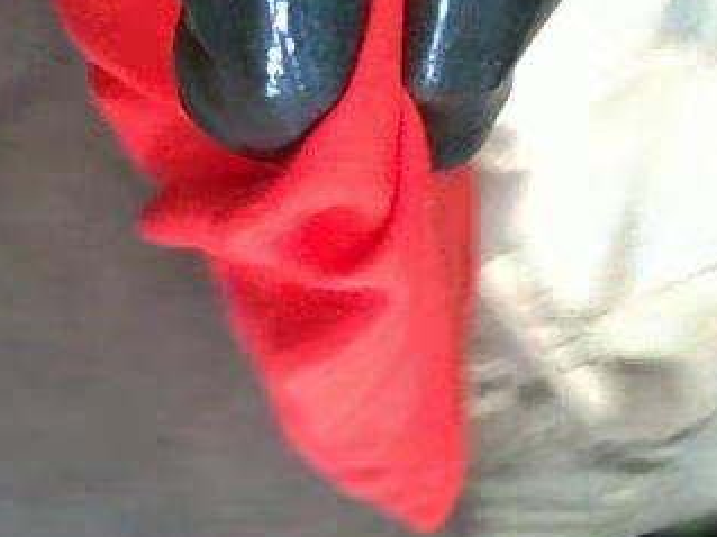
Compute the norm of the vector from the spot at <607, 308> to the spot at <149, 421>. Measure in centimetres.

77.1

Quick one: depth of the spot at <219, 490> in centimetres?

49.0

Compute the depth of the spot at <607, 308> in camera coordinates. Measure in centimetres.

110.5

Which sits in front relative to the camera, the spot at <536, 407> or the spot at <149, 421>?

spot at <149, 421>

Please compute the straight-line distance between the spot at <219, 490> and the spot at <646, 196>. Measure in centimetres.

68.1

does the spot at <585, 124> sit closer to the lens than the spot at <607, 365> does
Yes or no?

yes

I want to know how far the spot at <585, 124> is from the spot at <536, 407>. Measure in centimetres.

31.1

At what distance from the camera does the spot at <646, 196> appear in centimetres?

100.6

